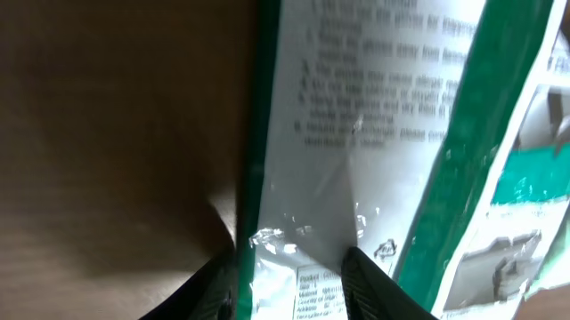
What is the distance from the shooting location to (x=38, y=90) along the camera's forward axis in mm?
63

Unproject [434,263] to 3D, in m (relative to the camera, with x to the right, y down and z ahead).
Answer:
(0.052, 0.037, 0.102)

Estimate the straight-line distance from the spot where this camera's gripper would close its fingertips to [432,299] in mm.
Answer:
61

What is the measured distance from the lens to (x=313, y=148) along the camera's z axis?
74mm

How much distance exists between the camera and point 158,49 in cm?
6.7

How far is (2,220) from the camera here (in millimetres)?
70

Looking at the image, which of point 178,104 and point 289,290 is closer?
point 178,104

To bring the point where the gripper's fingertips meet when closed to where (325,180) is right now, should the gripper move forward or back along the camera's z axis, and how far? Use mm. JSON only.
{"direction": "back", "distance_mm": 17}

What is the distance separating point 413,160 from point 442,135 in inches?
0.41

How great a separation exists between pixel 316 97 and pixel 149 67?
1.58 inches

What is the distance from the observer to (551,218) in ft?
0.351

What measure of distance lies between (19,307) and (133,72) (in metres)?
0.072

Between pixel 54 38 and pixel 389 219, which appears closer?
pixel 54 38

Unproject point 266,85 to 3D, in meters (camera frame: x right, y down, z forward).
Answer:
(-0.005, -0.017, 0.067)

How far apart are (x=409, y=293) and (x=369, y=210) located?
0.044 meters

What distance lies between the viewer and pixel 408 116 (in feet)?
0.249

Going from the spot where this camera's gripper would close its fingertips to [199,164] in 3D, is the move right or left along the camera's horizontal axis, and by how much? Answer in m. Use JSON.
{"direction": "left", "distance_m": 0.023}

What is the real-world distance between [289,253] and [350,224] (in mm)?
20

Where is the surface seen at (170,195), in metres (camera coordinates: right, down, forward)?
(-0.032, 0.009, 0.080)

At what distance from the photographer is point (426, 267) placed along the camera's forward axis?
0.102 metres

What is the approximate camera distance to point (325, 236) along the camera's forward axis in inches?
3.39

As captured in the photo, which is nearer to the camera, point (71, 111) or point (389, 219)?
point (71, 111)

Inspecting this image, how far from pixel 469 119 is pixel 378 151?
28mm

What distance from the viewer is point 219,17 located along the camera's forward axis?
0.068 metres

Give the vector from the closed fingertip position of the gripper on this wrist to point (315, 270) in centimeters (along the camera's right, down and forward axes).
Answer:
(1.0, 0.1, -0.4)
